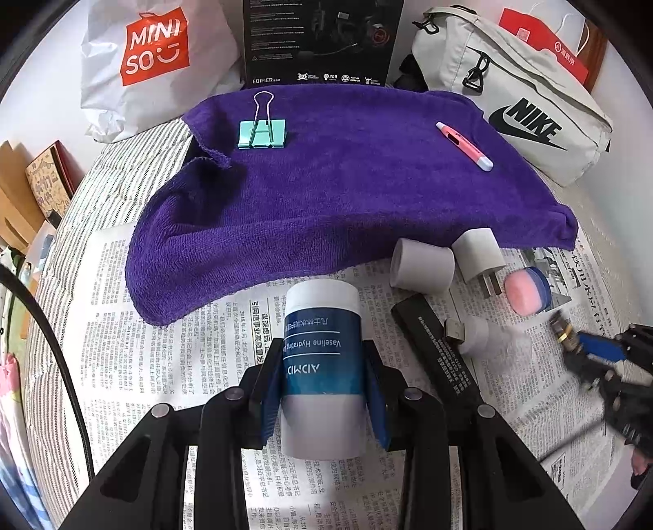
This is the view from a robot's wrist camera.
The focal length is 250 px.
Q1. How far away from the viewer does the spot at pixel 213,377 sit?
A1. 11.4 centimeters

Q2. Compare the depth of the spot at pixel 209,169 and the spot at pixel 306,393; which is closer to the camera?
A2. the spot at pixel 306,393

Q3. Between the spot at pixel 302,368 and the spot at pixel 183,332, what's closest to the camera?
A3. the spot at pixel 302,368

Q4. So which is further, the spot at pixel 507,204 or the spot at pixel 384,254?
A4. the spot at pixel 507,204

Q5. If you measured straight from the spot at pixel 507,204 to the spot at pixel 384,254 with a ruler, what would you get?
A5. 16.3 centimeters

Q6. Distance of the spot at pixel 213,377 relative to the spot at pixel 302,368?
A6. 5.6 centimeters

